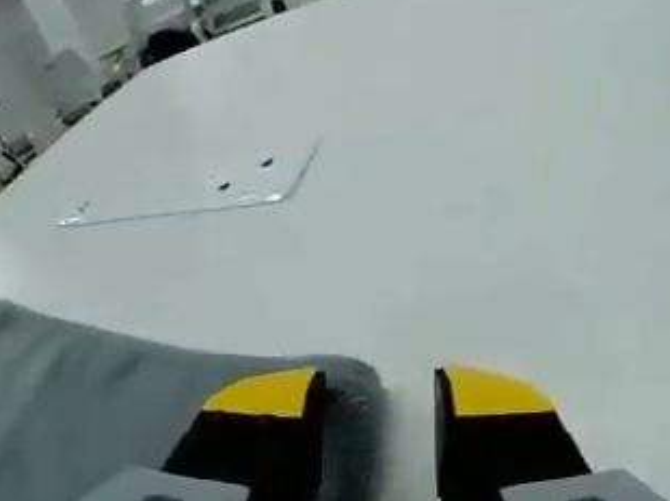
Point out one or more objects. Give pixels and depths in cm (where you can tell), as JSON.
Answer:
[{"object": "towel", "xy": [37, 409], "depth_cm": 21.2}, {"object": "table", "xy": [621, 225], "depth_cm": 15.6}, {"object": "clear sheet", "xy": [189, 188]}]

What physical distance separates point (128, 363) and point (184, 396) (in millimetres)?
46

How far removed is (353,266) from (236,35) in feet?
2.500

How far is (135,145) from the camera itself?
505mm

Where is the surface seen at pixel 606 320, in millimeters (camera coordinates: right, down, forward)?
(89, 27, 133)

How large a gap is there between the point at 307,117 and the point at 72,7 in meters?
4.252

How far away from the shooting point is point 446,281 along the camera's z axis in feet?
0.582

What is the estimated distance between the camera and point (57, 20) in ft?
10.852

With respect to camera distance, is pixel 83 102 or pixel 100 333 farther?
pixel 83 102

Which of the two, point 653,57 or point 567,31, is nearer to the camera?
point 653,57

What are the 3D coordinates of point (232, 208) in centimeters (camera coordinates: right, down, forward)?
(-6.7, -2.6, 29.3)

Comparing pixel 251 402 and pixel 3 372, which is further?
pixel 3 372

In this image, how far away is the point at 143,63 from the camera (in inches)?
92.40

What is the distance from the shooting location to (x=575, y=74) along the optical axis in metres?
0.244

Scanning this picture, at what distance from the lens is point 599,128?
201mm

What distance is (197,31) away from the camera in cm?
224.7

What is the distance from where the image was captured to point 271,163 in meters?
0.317

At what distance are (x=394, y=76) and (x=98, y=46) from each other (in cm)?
423.4
